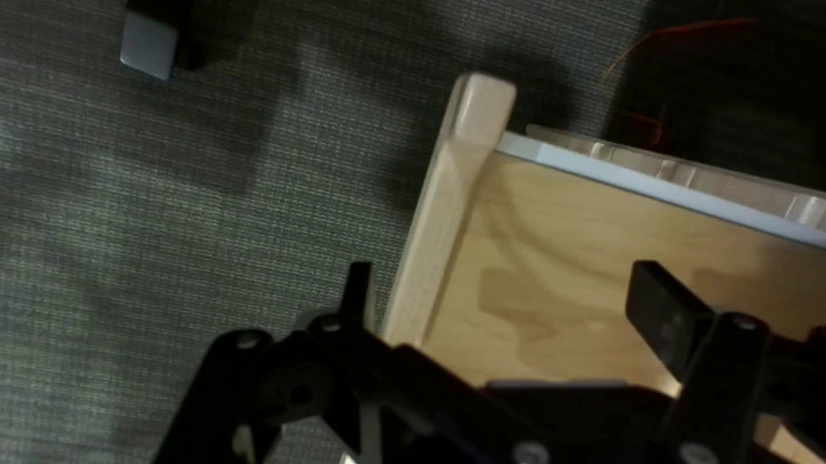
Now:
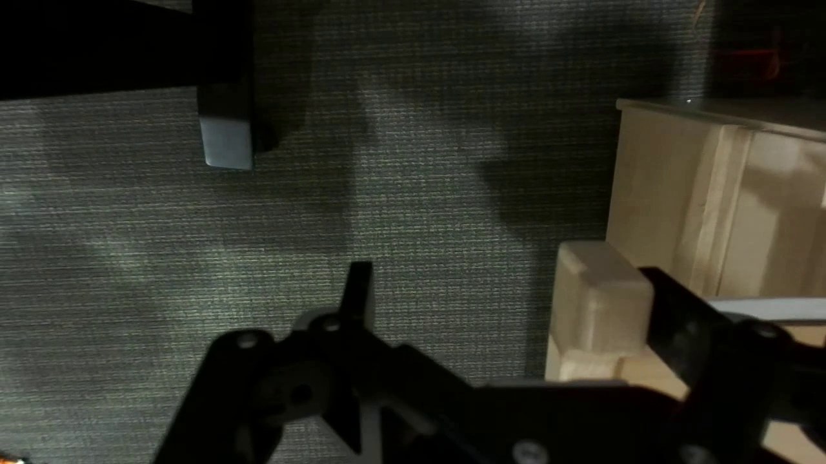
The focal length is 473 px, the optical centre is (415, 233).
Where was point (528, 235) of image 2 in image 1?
hidden
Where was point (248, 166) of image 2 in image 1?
[164, 76]
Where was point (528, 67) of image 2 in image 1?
[459, 71]
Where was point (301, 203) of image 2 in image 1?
[210, 134]
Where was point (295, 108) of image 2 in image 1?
[231, 39]
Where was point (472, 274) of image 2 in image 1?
[362, 252]
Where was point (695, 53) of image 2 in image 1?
[599, 105]
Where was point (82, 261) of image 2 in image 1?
out of view
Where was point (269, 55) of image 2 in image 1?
out of view
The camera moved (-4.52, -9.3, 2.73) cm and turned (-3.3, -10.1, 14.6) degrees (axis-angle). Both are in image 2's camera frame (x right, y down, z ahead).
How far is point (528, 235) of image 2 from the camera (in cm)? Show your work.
Match in image 1: hidden, so can't triangulate
Depth ≈ 89.3 cm
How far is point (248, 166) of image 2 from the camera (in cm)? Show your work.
Match in image 1: (164, 76)
Lens distortion: small
Corrected for the turn = (164, 76) rotated by (3.3, 10.1, -14.6) degrees = (227, 114)
Parallax in y = 114 − 166 = -52 px
Pixels from centre = 114 − 233 = -119 px
Depth = (focal length × move down − pixels from centre × move ahead) / parallax = (473 × (-9.3) − (-119) × 2.73) / (-52) = (-4398.9 − (-324.87)) / (-52) = -4074.03 / (-52) = 78.3 cm
